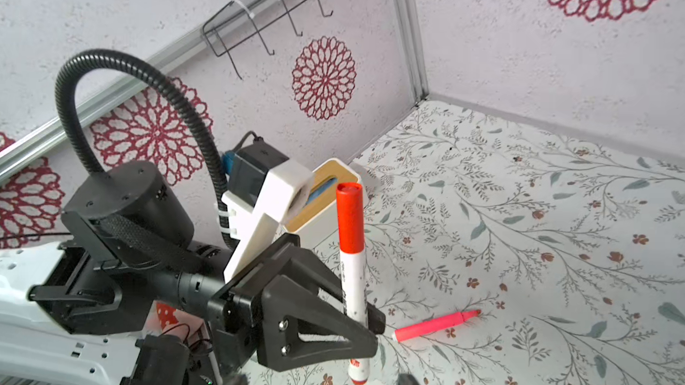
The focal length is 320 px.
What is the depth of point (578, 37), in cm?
51.7
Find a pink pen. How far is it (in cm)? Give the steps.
Pixel: (451, 320)
Endpoints: (394, 336), (480, 312)
Size in pixels = √((480 − 394)² + (336 − 312)²) = 89 px
Real size ≈ 12.0 cm
Distance from the camera = focal length × real size ÷ size in pixels = 320 × 12.0 ÷ 89 = 43.1 cm
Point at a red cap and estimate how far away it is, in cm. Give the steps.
Pixel: (351, 228)
Endpoints: (349, 182), (351, 253)
Size in pixels = √((351 − 349)² + (253 − 182)²) = 71 px
Real size ≈ 4.1 cm
Distance from the camera = focal length × real size ÷ size in pixels = 320 × 4.1 ÷ 71 = 18.5 cm
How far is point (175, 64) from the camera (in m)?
0.558
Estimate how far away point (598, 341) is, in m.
0.373
